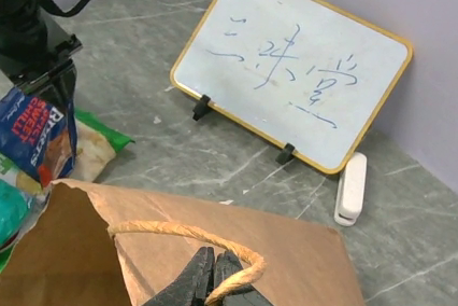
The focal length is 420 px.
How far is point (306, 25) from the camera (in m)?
0.607
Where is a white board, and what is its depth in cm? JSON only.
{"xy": [294, 68], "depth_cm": 60.6}
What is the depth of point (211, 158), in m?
0.610
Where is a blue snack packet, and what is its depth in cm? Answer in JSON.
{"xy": [24, 127], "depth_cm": 51.6}
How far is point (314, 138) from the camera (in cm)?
59.2
